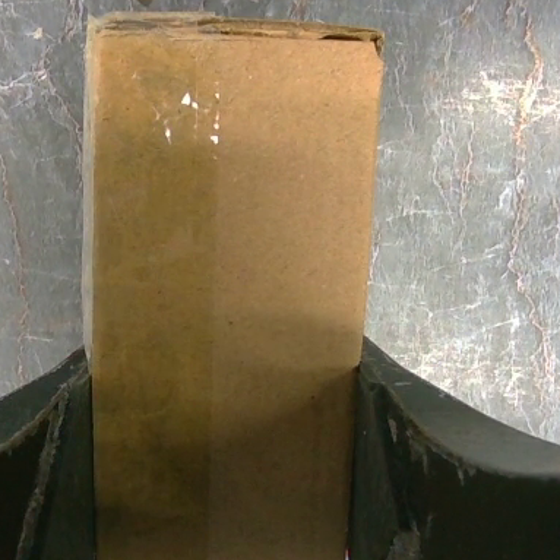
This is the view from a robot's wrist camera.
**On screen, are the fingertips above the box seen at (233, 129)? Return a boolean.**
false

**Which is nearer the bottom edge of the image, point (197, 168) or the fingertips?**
the fingertips

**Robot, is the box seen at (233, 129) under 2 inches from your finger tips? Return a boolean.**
false

